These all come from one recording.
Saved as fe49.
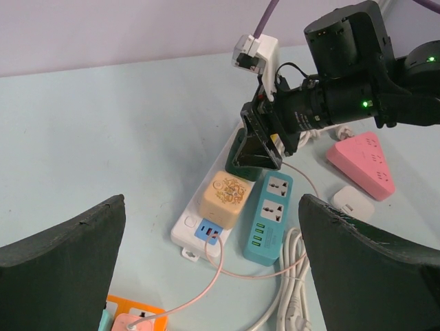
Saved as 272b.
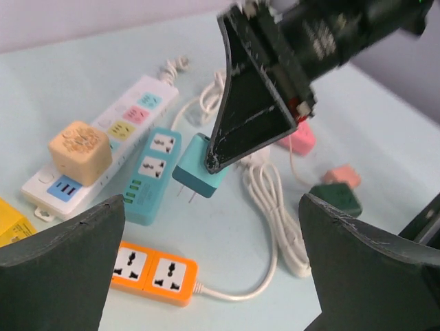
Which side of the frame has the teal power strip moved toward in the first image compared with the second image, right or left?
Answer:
right
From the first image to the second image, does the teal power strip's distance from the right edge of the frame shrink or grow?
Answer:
grow
